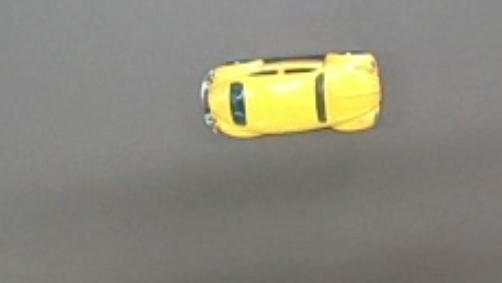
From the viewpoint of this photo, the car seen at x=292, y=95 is 19.9 in away.
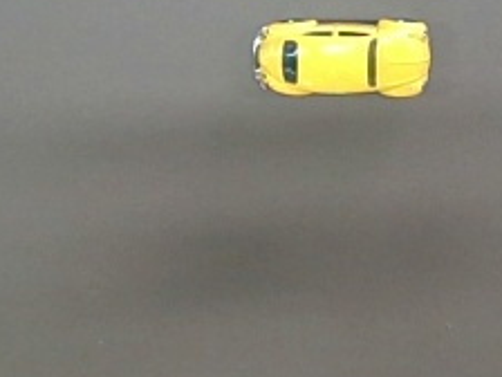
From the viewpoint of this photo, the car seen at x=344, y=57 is 20.6 in away.
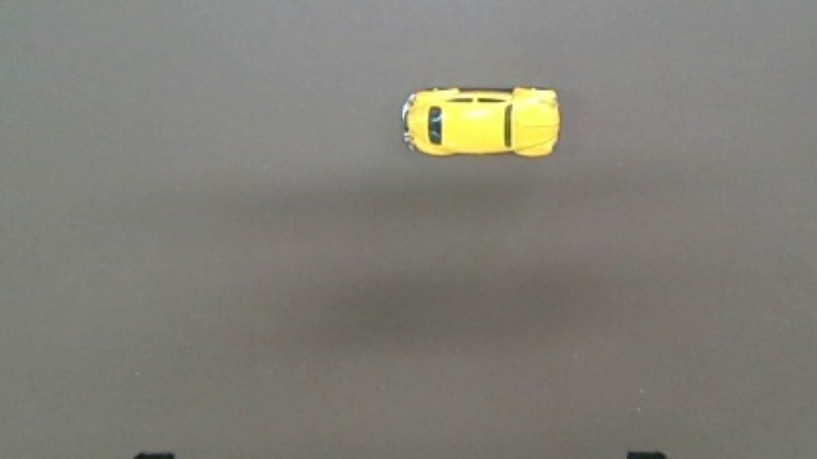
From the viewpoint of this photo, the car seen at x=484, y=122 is 20.3 in away.
